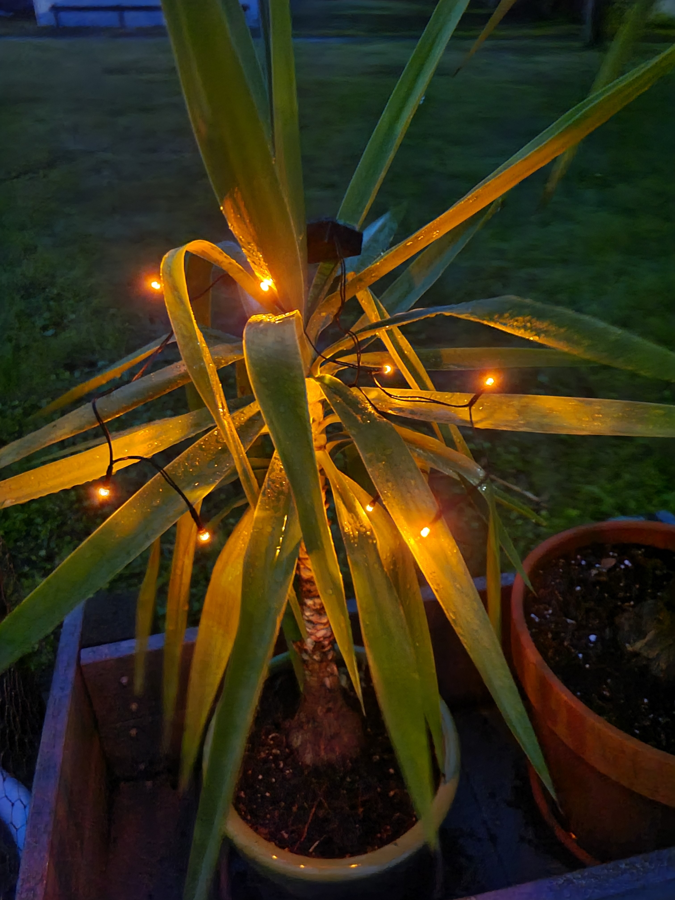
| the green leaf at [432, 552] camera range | 31.8 in |
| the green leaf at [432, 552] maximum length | 17.0 in |
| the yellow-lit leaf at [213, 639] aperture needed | 1.5 in |
